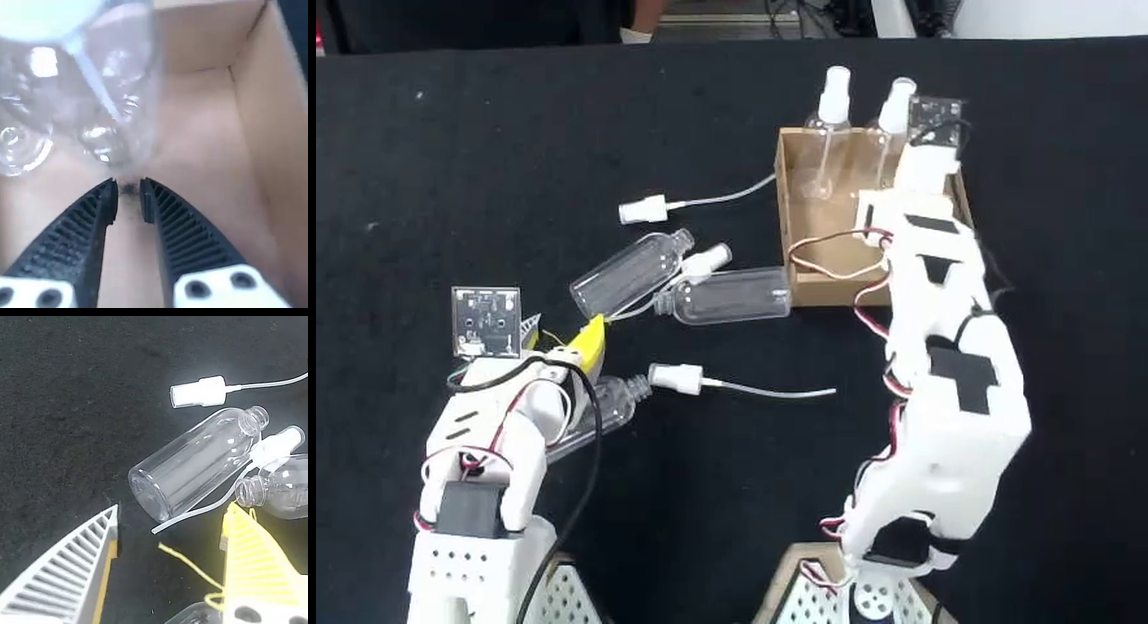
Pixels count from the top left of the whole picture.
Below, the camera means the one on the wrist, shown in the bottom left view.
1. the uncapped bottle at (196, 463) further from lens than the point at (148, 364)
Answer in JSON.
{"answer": false}
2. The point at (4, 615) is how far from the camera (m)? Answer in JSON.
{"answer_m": 0.074}
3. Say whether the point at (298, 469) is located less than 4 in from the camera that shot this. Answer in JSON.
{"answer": false}
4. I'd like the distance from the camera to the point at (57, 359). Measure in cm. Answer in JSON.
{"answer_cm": 28.0}
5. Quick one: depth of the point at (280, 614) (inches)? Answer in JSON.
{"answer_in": 3.0}
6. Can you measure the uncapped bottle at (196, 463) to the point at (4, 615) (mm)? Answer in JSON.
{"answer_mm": 139}
